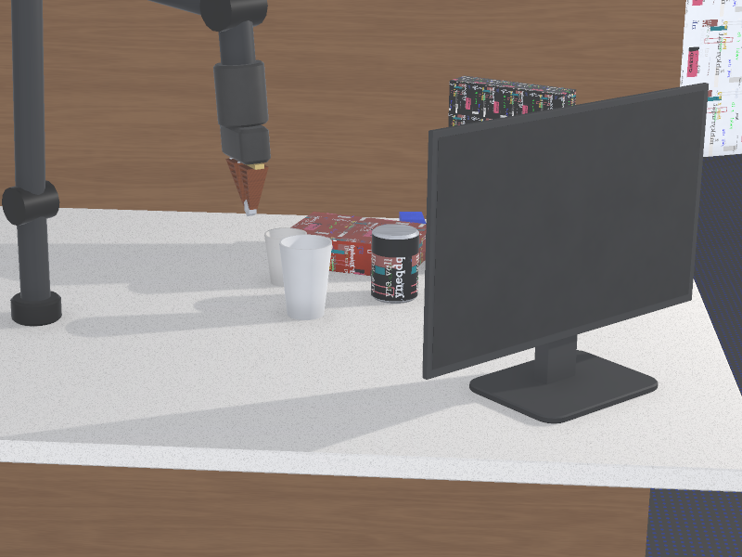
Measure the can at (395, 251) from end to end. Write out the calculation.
Physical size ≈ 12.3 cm
Edge pixels: (395, 224), (395, 303)
Size in pixels = 303 - 224 = 79 px
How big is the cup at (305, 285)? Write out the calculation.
Physical size ≈ 13.2 cm
Edge pixels: (305, 235), (305, 319)
Size in pixels = 319 - 235 = 84 px
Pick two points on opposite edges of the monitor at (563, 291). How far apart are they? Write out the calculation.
Physical size ≈ 40.5 cm
Edge pixels: (560, 423), (568, 105)
Size in pixels = √((568 - 560)² + (423 - 105)²) = 318 px
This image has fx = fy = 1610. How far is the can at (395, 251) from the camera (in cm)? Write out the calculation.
Depth = focal length × physical size / size in pixels = 1610 × 12.3 / 79 = 250.7 cm
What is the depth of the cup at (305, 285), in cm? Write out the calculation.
Depth = focal length × physical size / size in pixels = 1610 × 13.2 / 84 = 253.0 cm
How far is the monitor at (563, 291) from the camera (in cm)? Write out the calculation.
Depth = focal length × physical size / size in pixels = 1610 × 40.5 / 318 = 205.0 cm
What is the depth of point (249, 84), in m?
1.98
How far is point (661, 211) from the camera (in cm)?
221.4
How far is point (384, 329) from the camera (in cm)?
239.5
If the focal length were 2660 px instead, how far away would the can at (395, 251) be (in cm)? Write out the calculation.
Depth = focal length × physical size / size in pixels = 2660 × 12.3 / 79 = 414.2 cm
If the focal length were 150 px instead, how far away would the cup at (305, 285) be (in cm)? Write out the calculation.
Depth = focal length × physical size / size in pixels = 150 × 13.2 / 84 = 23.6 cm
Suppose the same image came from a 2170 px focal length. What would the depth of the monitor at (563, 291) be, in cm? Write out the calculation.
Depth = focal length × physical size / size in pixels = 2170 × 40.5 / 318 = 276.4 cm
